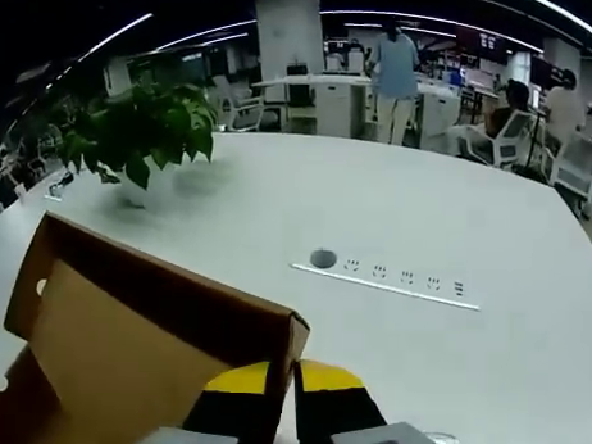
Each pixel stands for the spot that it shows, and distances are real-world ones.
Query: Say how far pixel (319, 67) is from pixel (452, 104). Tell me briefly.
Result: Going straight from pixel (319, 67) to pixel (452, 104) covers 3.40 meters.
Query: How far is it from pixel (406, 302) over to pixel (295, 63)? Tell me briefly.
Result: The Euclidean distance from pixel (406, 302) to pixel (295, 63) measures 5.41 meters.
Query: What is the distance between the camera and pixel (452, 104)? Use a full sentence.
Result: In this image, the depth of pixel (452, 104) is roughly 2.22 meters.
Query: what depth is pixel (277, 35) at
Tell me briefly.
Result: From the lens, pixel (277, 35) is about 4.40 meters away.
